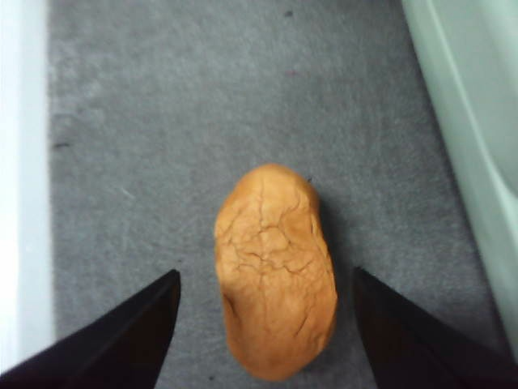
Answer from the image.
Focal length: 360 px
Suppose you drive the end effector forward by 50mm. Would you still come up short of the potato near (273, 267)? Yes or no?

No.

Follow the gripper's pointing line: does it get within 20mm of the potato near (273, 267)? Yes or no?

Yes.

